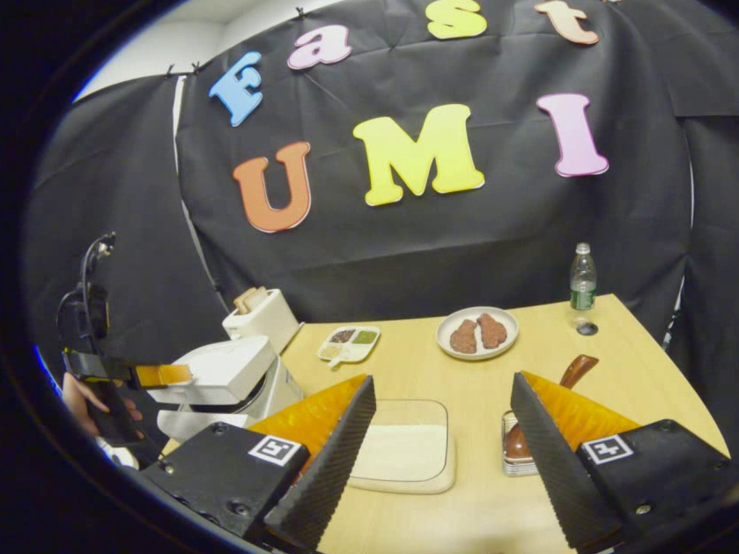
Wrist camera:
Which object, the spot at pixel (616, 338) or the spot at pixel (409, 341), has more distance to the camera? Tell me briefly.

The more distant is the spot at pixel (409, 341).

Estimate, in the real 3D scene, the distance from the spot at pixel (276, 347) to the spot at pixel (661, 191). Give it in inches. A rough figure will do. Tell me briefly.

54 in

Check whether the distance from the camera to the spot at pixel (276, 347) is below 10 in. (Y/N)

N

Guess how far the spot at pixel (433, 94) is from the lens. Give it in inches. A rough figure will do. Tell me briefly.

Approximately 26 in.

